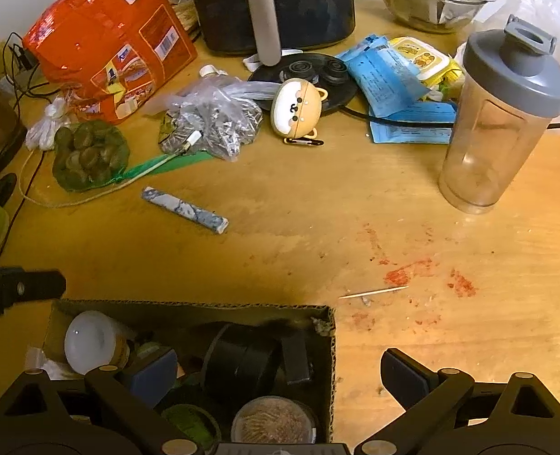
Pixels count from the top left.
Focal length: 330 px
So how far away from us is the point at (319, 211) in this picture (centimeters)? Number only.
33.6

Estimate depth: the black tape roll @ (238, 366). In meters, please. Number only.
0.208

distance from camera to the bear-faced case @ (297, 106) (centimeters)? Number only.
34.8

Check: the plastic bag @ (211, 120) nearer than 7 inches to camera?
No.

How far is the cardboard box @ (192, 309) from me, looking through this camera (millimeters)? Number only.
221

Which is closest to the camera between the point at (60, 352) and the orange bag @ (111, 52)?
point at (60, 352)

